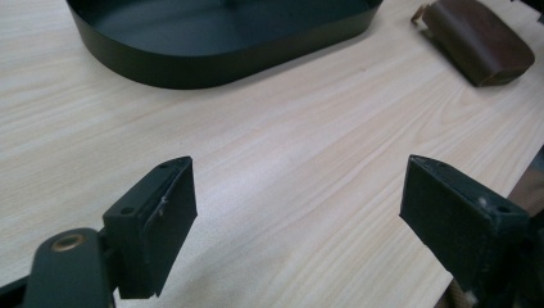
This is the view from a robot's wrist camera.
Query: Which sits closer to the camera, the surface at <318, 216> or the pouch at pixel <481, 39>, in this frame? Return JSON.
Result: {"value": "surface at <318, 216>"}
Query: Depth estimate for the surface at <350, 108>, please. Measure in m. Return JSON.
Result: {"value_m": 0.220}
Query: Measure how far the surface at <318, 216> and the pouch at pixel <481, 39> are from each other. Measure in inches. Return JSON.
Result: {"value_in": 9.6}
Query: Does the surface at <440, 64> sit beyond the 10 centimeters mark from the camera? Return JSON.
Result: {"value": true}
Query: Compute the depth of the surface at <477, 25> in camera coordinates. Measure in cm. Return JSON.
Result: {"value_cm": 26.9}
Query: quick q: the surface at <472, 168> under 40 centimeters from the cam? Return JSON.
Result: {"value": true}
